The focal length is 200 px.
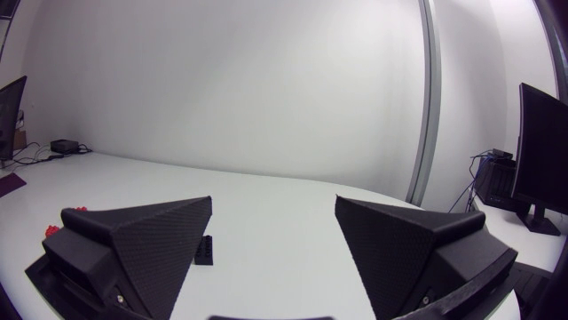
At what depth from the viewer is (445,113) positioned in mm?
678

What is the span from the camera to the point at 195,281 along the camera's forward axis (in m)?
0.241

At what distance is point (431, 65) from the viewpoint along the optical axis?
0.500 metres

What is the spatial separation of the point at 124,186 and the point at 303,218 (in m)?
0.548

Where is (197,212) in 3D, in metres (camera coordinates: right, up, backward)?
(-0.041, -0.032, -0.096)

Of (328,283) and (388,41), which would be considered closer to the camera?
(328,283)

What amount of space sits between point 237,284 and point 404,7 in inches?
47.60

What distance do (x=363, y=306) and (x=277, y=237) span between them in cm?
22.7

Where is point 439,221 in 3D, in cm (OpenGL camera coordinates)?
(5.5, -2.4, -4.9)

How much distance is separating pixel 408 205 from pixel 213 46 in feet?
3.063

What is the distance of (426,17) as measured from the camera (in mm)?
470

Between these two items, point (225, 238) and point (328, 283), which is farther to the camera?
point (225, 238)

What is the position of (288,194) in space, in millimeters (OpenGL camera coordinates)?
(39, -141, -634)

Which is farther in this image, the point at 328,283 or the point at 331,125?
the point at 331,125

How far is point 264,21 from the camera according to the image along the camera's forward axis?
0.682m

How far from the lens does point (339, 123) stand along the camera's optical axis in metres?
0.776

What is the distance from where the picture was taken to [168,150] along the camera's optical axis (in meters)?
0.786

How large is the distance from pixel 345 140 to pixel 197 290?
0.733 m

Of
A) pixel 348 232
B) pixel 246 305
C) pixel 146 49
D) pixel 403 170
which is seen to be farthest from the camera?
pixel 403 170

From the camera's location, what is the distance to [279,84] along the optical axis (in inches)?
29.13

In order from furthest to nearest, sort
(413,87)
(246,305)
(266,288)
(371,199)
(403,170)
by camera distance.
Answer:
(403,170), (413,87), (371,199), (266,288), (246,305)

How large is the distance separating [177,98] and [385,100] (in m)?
0.874

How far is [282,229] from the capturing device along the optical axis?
1.393 ft
